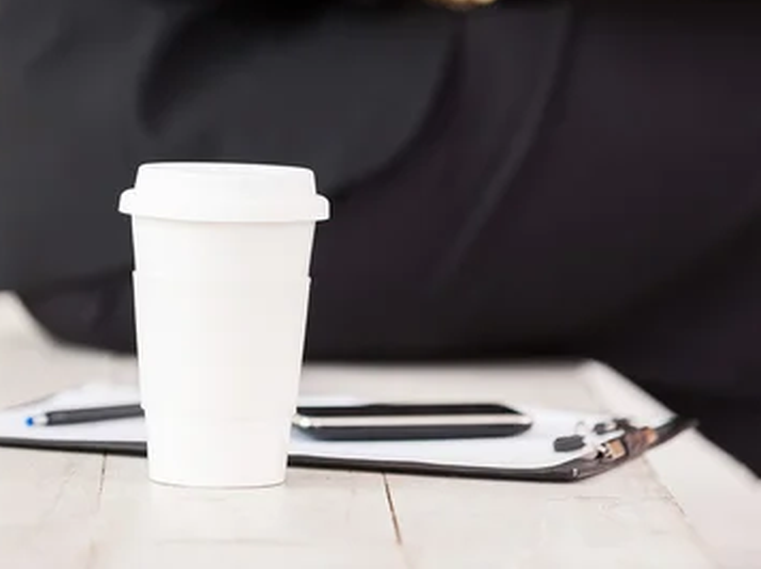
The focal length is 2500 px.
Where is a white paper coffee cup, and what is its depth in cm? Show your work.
Location: (220, 314)
Endpoints: (216, 484), (224, 165)
Size in the image = sqrt((224 - 216)**2 + (484 - 165)**2) = 319 px
Real size ~ 14.1 cm
Distance from the camera = focal length * real size / size in the image = 2500 * 14.1 / 319 = 110.5 cm
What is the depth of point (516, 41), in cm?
143.8
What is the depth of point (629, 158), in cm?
143.2
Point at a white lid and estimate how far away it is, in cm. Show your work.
Location: (224, 192)
Endpoints: (122, 194), (329, 201)
Size in the image = sqrt((329 - 122)**2 + (201 - 194)**2) = 207 px
Real size ~ 9.0 cm
Distance from the camera = focal length * real size / size in the image = 2500 * 9.0 / 207 = 108.7 cm
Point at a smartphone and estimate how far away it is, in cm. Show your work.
Location: (412, 420)
Endpoints: (295, 423), (531, 420)
Size in the image = sqrt((531 - 295)**2 + (423 - 420)**2) = 236 px
Real size ~ 11.5 cm
Distance from the camera = focal length * real size / size in the image = 2500 * 11.5 / 236 = 121.8 cm
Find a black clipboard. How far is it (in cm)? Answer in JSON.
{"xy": [565, 469], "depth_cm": 113.4}
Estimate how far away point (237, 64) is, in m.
1.471
